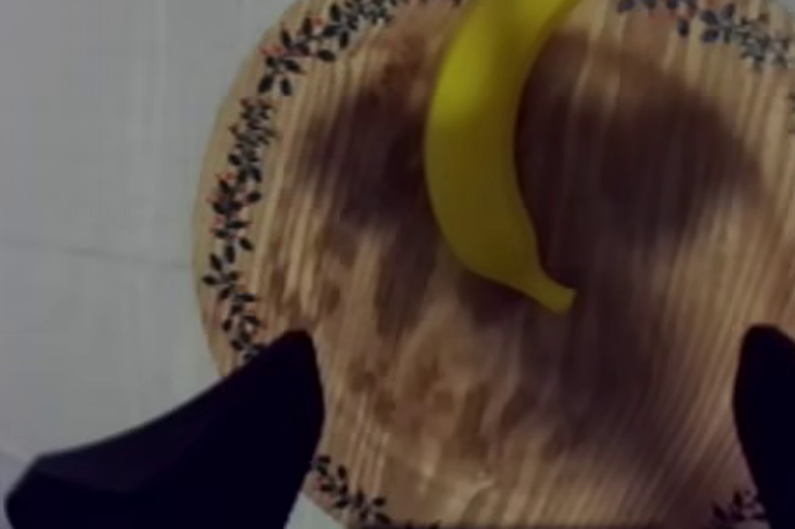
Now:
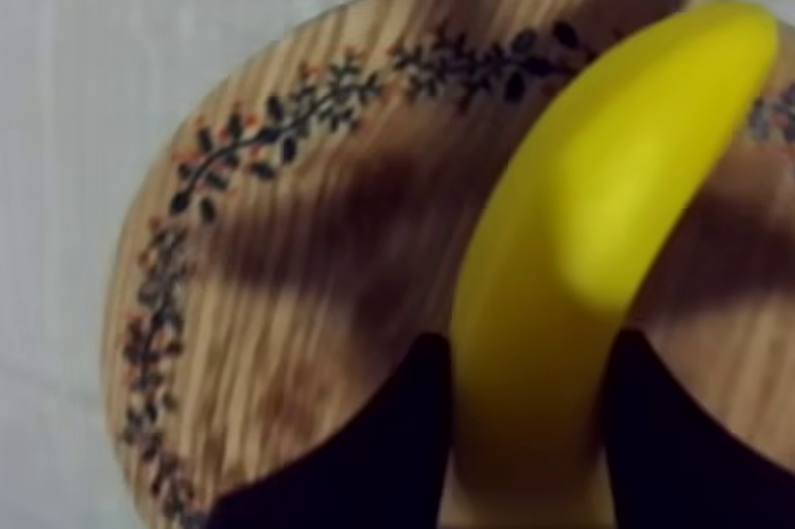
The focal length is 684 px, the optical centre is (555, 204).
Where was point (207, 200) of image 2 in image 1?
[286, 79]
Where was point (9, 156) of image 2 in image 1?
[125, 75]
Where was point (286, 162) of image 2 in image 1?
[342, 47]
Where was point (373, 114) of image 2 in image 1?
[400, 11]
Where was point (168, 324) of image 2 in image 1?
[250, 178]
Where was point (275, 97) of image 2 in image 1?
[335, 5]
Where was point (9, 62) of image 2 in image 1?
[128, 6]
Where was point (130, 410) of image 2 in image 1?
[213, 254]
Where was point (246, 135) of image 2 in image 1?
[314, 32]
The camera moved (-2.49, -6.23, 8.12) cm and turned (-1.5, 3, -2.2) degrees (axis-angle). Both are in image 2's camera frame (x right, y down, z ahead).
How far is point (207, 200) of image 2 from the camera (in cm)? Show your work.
Same point in image 1: (286, 79)
Lens distortion: too large to triangulate
Depth by eye ≈ 17.7 cm
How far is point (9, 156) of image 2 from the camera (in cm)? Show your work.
Same point in image 1: (125, 75)
Lens distortion: too large to triangulate
Depth by eye ≈ 19.0 cm
